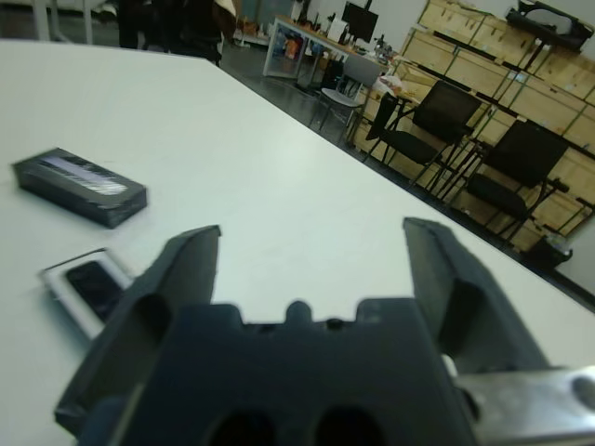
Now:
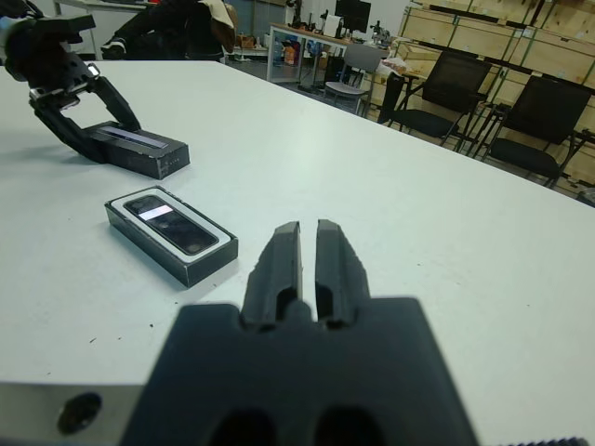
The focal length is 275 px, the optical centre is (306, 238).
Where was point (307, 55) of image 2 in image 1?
[308, 52]
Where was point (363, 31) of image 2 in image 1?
[367, 41]
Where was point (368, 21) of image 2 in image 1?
[373, 32]
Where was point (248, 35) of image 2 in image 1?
[252, 21]
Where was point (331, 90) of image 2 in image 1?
[326, 97]
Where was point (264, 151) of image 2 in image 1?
[237, 193]
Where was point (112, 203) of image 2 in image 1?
[45, 274]
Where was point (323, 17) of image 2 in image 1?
[330, 19]
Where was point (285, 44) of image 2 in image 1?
[289, 37]
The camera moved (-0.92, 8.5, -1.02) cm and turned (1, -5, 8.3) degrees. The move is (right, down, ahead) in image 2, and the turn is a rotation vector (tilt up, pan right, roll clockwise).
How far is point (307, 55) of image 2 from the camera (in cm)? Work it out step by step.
Match in image 1: (308, 52)
Lens distortion: small
Without the rotation = (308, 52) rotated by (-1, 5, -8.3) degrees = (306, 59)
Parallax in y = 59 - 55 = 4 px, too small to triangulate
Estimated depth ~ 380.5 cm
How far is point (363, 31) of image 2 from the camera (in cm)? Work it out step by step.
Match in image 1: (367, 41)
Lens distortion: small
Without the rotation = (367, 41) rotated by (-1, 5, -8.3) degrees = (362, 36)
Parallax in y = 36 - 31 = 5 px, too small to triangulate
Estimated depth ~ 326.0 cm
